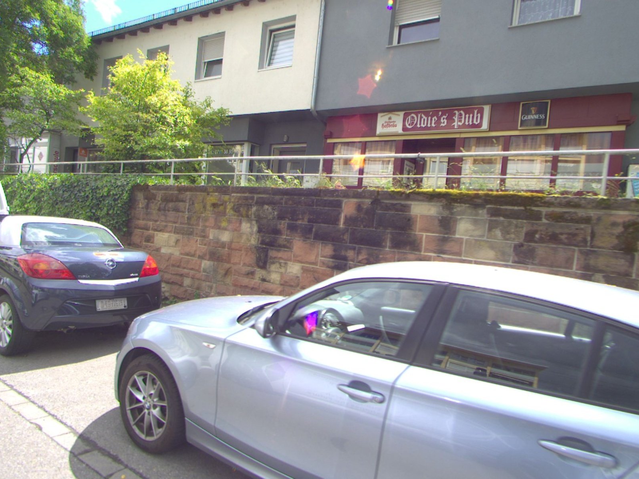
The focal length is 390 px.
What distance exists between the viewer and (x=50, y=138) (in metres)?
17.4

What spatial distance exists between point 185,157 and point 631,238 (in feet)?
23.9

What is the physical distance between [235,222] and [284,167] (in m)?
6.39

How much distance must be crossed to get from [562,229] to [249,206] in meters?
3.82

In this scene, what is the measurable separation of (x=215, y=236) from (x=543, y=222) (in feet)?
14.2

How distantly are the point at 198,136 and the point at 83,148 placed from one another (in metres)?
10.2

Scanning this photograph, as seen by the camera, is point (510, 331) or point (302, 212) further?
point (302, 212)

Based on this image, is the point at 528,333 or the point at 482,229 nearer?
the point at 528,333

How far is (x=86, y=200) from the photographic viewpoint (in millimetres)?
7642

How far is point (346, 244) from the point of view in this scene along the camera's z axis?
4744 millimetres

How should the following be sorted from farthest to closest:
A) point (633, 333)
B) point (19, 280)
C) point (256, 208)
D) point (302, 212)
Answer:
point (256, 208) → point (302, 212) → point (19, 280) → point (633, 333)

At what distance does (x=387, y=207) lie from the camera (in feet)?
14.7

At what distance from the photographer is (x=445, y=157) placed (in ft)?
14.3

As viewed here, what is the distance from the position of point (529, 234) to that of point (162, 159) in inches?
258

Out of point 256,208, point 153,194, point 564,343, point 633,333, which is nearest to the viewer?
point 633,333

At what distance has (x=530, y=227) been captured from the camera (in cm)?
373

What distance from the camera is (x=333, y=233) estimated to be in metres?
4.83

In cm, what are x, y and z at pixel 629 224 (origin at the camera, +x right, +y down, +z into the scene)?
(262, -12, 334)

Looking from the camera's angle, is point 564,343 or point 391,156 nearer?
point 564,343

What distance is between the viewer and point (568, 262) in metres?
3.56

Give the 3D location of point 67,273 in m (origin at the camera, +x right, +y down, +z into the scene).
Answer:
(-2.59, 0.34, 4.03)

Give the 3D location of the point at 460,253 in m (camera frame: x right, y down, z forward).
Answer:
(1.45, 0.14, 4.06)

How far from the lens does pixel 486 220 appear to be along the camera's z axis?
155 inches
